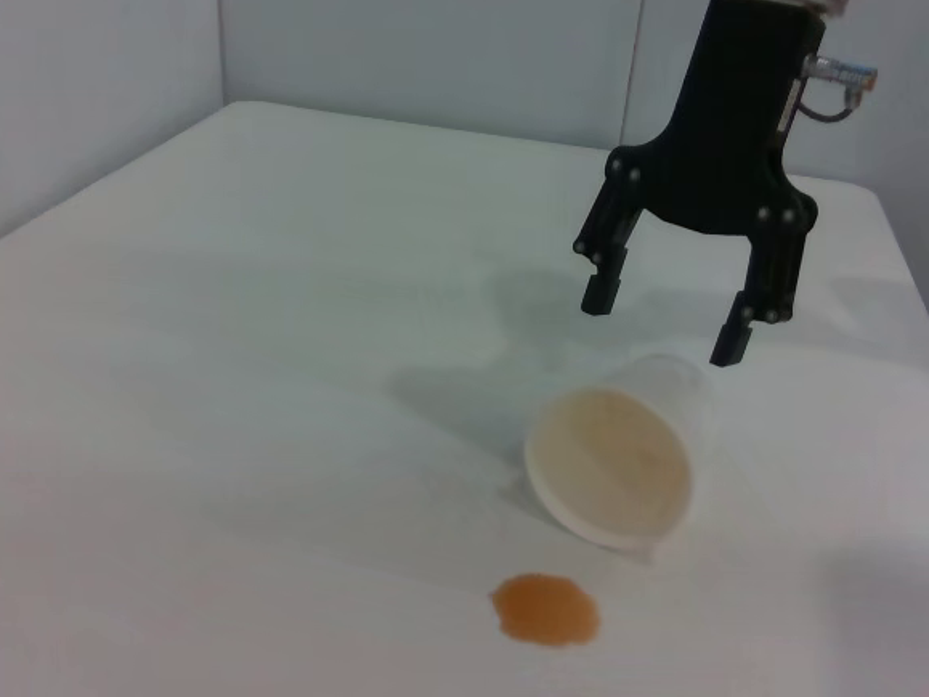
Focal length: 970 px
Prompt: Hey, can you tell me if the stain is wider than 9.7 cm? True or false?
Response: False

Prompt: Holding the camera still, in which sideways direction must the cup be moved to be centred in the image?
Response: Left

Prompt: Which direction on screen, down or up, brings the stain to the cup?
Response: Up

